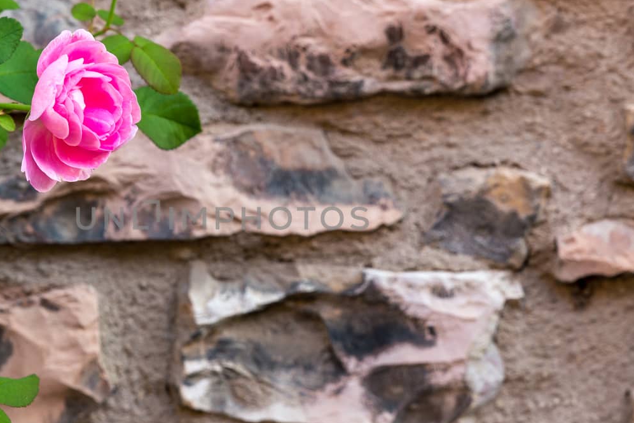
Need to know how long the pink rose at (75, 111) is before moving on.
8.5 cm
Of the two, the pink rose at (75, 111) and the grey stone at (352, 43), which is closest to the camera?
the pink rose
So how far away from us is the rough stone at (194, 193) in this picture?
99.3 cm
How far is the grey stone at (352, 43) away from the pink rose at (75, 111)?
33.9 cm
